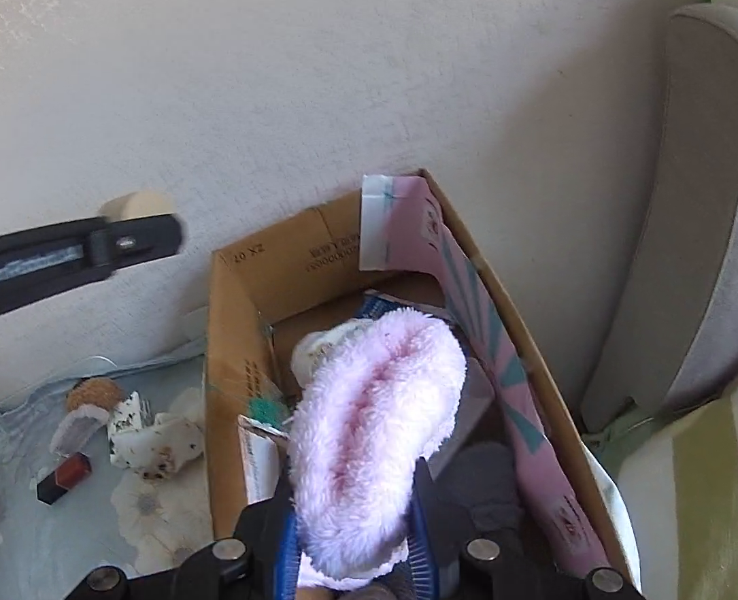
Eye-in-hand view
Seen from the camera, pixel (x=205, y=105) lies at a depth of 24 centimetres.
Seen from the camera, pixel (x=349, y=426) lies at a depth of 10 centimetres.
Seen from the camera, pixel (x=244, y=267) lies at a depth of 31 centimetres.
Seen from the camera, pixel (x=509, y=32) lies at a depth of 25 centimetres.
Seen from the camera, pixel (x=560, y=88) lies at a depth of 29 centimetres.
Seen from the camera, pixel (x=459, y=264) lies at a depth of 25 centimetres.
